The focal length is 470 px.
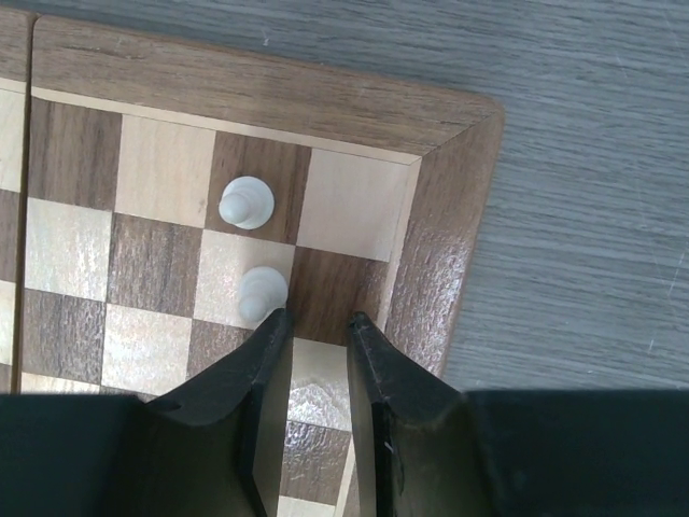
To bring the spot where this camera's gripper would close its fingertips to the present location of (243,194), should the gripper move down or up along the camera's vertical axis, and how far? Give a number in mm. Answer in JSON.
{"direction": "up", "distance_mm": 39}

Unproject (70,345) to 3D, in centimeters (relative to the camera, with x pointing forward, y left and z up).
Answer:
(15.5, 9.4, -3.0)

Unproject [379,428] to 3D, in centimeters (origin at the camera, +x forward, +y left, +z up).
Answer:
(6.7, -0.5, -2.4)

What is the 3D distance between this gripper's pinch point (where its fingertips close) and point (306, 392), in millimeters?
28

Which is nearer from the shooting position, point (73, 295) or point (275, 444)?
point (275, 444)

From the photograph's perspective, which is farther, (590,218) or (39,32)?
(590,218)

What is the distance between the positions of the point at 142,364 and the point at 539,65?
0.554 ft

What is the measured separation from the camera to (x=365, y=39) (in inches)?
6.23

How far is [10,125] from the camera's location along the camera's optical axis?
5.54 inches

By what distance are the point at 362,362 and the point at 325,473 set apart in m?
0.084

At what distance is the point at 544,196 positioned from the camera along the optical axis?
16.8 cm

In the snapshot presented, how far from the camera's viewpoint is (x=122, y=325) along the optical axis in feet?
0.503

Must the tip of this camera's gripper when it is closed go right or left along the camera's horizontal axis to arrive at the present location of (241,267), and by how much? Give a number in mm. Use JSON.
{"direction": "left", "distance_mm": 24}

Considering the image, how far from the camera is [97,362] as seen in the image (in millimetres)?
156

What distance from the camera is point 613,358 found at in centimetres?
18.0

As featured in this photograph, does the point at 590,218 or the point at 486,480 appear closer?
the point at 486,480

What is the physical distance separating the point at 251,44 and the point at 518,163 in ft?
0.333

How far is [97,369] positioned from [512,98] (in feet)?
0.560

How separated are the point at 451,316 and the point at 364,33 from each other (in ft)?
0.324

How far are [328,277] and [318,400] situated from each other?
43 millimetres

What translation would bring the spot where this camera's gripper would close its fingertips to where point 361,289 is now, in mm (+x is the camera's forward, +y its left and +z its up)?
(1, -14, 10)

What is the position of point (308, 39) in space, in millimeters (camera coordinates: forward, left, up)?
(159, 12, 75)

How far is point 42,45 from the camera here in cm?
13.6

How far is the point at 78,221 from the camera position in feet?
0.481

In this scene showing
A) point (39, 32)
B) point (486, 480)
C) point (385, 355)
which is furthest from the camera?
point (39, 32)

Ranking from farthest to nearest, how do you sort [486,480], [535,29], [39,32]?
[535,29], [39,32], [486,480]

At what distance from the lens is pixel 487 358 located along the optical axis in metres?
0.181
